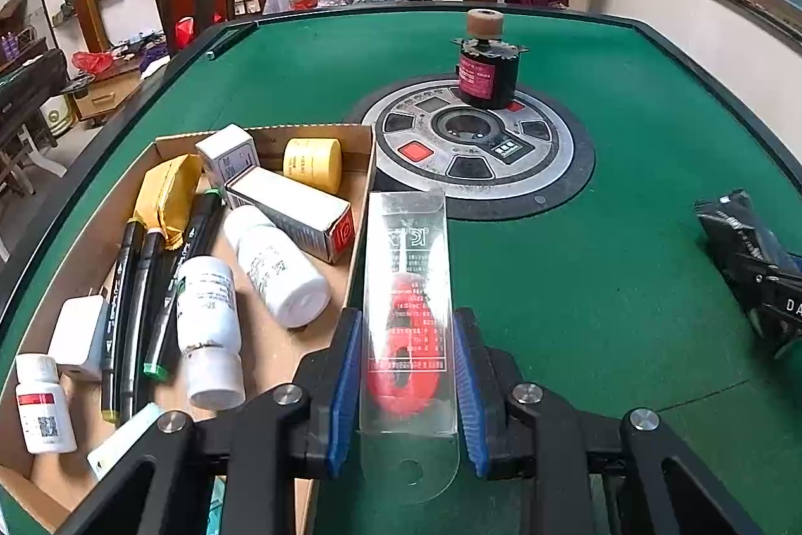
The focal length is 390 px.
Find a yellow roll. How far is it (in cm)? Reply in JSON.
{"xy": [312, 164], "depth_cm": 25.0}
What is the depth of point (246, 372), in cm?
18.1
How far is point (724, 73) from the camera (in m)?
0.993
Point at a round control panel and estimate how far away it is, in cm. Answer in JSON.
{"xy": [475, 147], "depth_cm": 31.9}
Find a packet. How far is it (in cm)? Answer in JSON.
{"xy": [738, 229], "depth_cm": 19.9}
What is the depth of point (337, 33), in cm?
54.7
